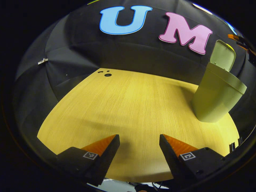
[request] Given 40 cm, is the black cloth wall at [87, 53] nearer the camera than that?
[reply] no
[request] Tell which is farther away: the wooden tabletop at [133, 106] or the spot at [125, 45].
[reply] the spot at [125, 45]
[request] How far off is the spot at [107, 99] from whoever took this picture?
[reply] 37.5 cm
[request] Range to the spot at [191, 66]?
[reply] 45.1 cm
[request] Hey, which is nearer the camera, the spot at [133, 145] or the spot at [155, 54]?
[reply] the spot at [133, 145]
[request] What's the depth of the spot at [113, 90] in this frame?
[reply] 43.5 cm
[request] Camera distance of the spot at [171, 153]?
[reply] 7.1 cm
